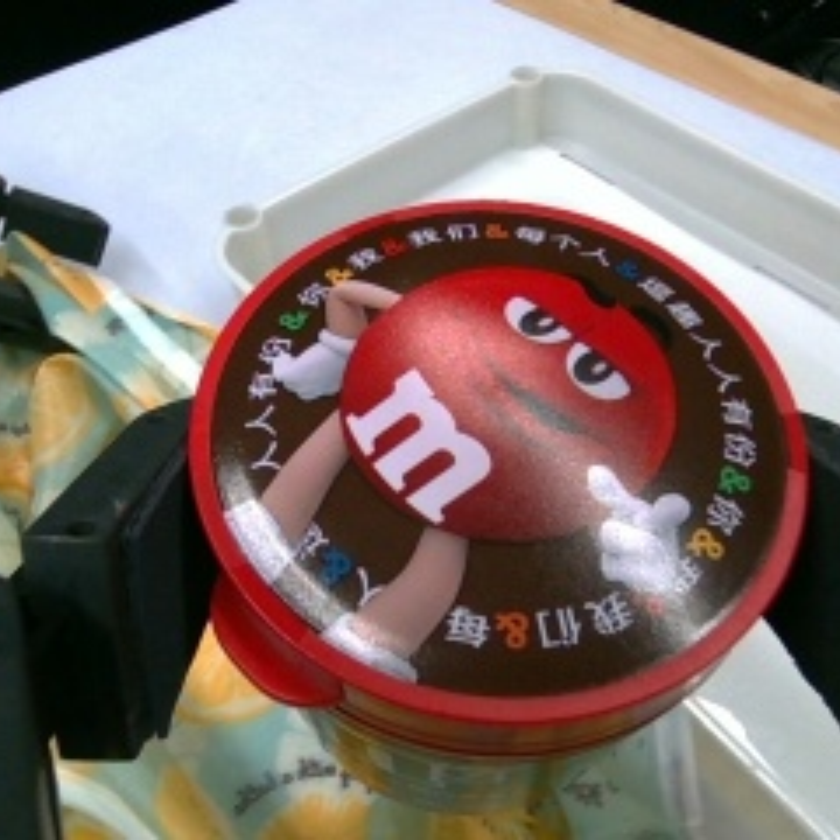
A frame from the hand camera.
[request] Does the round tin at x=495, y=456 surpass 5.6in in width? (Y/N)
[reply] N
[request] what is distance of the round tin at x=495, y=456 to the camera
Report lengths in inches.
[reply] 3
